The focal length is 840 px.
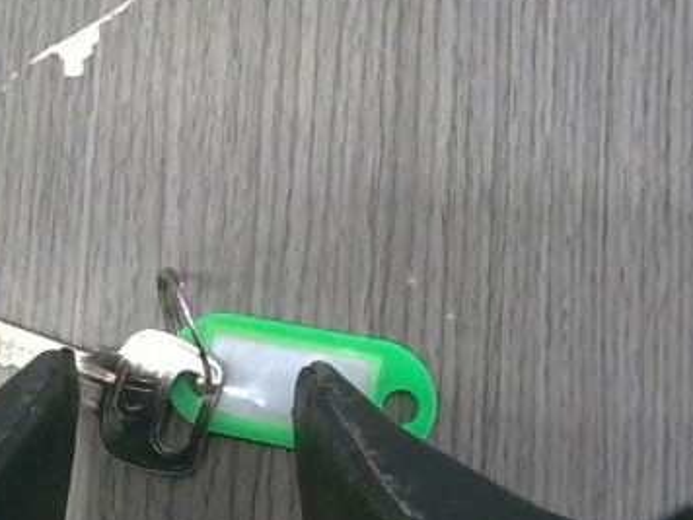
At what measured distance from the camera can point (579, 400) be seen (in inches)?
6.11

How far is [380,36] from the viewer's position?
0.535 feet

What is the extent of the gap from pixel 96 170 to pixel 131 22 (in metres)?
0.030

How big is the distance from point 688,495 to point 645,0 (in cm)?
8.8

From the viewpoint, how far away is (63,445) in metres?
0.132

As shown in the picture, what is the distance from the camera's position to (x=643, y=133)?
163mm

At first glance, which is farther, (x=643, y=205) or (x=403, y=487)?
(x=643, y=205)

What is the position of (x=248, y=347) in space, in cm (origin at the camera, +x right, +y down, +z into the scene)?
(-1.8, 1.6, 15.0)

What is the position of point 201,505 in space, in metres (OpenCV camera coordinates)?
(-0.026, 0.044, 0.149)

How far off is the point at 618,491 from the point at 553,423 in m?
0.015

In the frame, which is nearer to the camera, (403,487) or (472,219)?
(403,487)

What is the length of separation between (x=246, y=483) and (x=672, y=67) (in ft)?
0.353

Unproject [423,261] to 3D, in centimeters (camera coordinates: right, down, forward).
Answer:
(1.3, 0.0, 15.7)

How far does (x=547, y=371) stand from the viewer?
156mm

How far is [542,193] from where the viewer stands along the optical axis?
0.526ft

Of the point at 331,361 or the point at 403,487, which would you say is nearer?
the point at 403,487

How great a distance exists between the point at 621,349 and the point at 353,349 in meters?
0.047

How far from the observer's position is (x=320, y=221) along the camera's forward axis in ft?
0.517

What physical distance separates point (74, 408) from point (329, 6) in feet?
0.292

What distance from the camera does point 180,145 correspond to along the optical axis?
0.520 ft

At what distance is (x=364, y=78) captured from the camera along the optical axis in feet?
0.531
